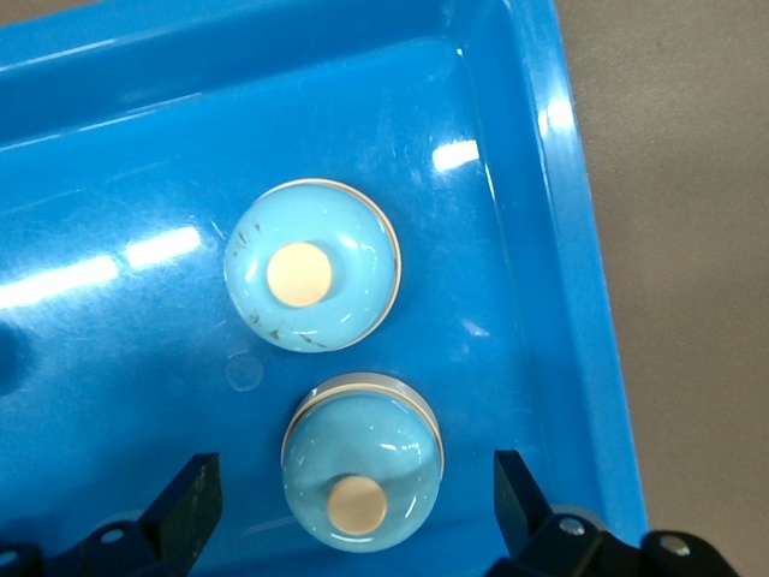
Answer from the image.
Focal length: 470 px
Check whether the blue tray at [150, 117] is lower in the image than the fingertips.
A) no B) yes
A)
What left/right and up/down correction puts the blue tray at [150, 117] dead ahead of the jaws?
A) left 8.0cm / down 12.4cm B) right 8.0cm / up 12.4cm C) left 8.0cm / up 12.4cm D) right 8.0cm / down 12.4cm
C)
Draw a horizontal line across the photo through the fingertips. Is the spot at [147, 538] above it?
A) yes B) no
B)
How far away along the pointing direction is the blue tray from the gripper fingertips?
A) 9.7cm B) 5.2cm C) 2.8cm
C)
